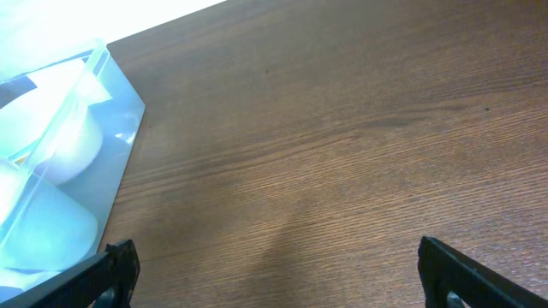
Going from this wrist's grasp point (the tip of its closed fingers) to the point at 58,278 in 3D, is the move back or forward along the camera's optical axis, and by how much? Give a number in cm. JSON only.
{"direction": "back", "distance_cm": 2.7}

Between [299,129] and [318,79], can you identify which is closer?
[299,129]

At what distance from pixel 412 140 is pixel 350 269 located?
125mm

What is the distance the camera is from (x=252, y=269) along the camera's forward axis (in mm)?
211

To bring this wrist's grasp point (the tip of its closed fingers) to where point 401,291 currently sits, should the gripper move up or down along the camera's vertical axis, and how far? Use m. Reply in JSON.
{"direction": "down", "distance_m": 0.054}

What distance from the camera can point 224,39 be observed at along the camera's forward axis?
44.7cm

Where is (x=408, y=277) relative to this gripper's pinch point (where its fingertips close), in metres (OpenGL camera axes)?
(0.090, -0.047, -0.086)

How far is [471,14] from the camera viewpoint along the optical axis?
324 millimetres

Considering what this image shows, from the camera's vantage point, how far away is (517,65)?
0.261 m

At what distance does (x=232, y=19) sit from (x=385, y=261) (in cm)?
45.3

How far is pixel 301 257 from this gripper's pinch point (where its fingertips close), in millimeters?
122

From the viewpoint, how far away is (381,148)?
9.68 inches

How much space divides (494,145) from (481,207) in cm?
5.9

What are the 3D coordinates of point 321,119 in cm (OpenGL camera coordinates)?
(5.1, 3.4, -28.5)

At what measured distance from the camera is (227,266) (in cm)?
21.8

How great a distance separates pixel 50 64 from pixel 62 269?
9.98 inches

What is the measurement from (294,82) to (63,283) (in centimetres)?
30.2

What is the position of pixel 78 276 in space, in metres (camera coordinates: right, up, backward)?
(-0.048, -0.031, -0.068)

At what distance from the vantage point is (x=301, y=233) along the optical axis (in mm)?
218

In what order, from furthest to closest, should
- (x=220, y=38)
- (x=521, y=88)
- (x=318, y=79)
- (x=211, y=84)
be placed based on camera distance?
(x=220, y=38) → (x=211, y=84) → (x=318, y=79) → (x=521, y=88)

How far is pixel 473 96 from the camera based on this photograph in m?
0.253

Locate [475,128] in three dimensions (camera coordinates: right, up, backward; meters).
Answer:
(0.173, 0.020, -0.233)

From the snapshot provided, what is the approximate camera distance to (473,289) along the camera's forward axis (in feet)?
0.226

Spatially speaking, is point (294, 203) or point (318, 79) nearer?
point (294, 203)

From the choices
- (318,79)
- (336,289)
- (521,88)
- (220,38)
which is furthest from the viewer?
(220,38)

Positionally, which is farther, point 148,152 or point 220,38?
point 220,38

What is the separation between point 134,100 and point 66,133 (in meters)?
0.127
